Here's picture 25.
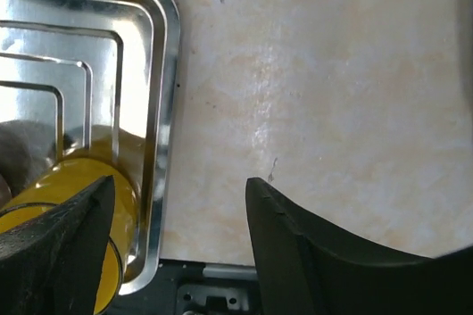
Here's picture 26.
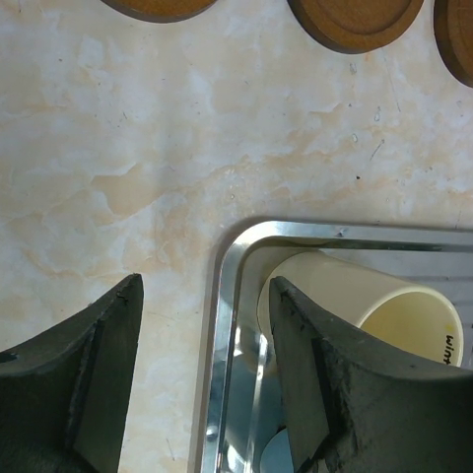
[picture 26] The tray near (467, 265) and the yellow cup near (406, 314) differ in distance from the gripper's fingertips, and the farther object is the tray.
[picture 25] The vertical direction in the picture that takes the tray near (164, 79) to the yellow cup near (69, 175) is down.
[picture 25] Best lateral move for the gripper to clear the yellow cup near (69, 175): right.
